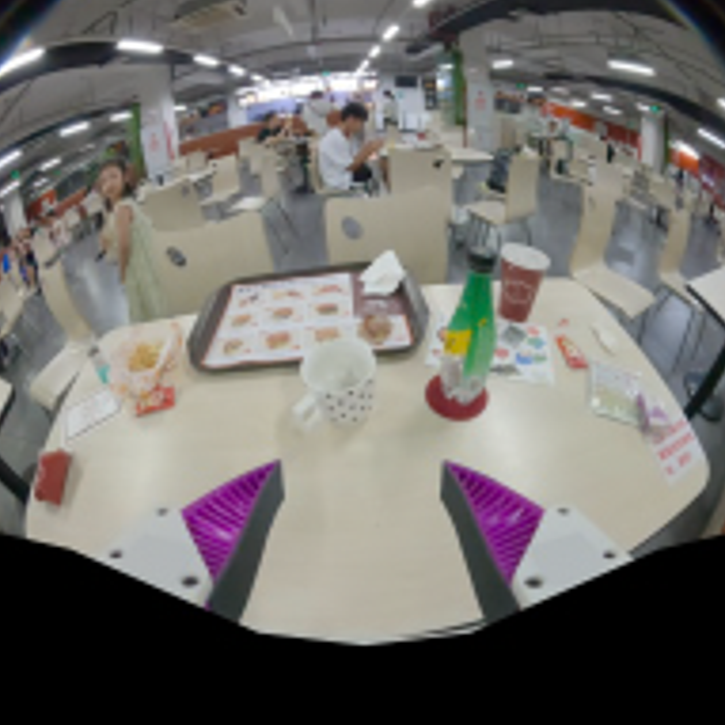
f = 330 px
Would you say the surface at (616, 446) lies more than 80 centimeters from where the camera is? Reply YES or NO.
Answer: NO
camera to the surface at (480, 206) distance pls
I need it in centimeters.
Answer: Approximately 191.6 centimeters
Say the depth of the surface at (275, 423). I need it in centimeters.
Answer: Approximately 44.0 centimeters
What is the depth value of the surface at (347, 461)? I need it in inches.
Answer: Approximately 15.4 inches
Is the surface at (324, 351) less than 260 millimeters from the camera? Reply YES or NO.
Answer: NO
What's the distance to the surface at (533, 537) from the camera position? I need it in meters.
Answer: Approximately 0.080 meters
